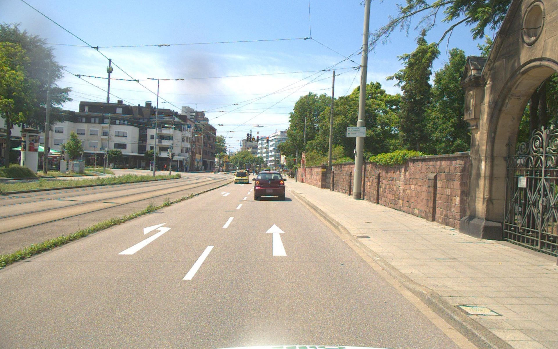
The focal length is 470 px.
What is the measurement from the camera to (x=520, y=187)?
10.2 m

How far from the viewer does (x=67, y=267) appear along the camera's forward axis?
7.36 metres

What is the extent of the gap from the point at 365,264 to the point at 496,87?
5527mm

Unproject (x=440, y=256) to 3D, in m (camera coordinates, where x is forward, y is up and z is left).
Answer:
(8.37, -1.45, -2.79)

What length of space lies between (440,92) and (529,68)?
49.8 m

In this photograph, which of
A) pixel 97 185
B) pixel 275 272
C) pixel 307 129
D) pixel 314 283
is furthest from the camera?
pixel 307 129

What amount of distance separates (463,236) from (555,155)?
107 inches

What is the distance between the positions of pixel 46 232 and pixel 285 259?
580 centimetres

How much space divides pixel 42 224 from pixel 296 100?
6884 cm

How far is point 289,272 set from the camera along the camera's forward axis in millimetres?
7124

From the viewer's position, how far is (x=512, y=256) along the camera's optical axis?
8505 millimetres

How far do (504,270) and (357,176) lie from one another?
17.5 meters

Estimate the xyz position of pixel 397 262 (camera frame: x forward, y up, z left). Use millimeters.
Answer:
(7944, -1459, -1930)

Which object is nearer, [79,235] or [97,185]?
[79,235]

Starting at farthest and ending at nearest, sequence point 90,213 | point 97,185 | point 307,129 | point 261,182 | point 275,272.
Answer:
point 307,129, point 97,185, point 261,182, point 90,213, point 275,272

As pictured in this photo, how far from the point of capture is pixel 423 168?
15.7m

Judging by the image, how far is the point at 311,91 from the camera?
262 feet

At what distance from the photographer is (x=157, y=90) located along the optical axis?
4984cm

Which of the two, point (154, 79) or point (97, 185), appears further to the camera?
point (154, 79)

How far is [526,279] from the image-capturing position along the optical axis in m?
6.65

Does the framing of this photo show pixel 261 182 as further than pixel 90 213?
Yes

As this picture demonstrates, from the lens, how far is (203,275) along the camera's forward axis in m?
6.91

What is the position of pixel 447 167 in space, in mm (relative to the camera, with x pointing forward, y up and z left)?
(13484, 110, -4719)
